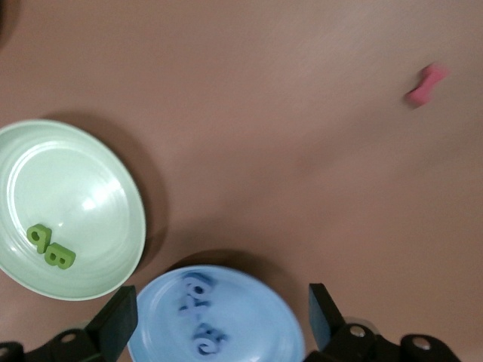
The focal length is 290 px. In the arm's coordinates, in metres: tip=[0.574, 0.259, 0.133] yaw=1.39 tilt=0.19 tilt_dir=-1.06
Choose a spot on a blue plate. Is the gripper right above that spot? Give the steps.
Blue plate: pixel (201, 312)
Going straight down, the gripper lands at: (251, 207)
Offset right in the picture ~ -0.056 m
Offset up in the picture ~ -0.124 m
Picture right, in the arm's axes = (cos(yaw), sin(yaw)) = (cos(1.39), sin(1.39)) = (0.180, 0.984)
Picture up, in the arm's axes = (-sin(yaw), cos(yaw)) = (-0.984, 0.180)
Move = offset right * picture right + offset up * picture up = -0.056 * (0.180, 0.984) + (-0.124) * (-0.984, 0.180) = (0.112, -0.077) m
Target = tip + move = (0.574, 0.259) + (0.112, -0.077) = (0.686, 0.182) m
Distance to move = sqrt(0.112**2 + (-0.077)**2) = 0.136 m
Lined up (within 0.02 m)? 0.136 >= 0.02, so no
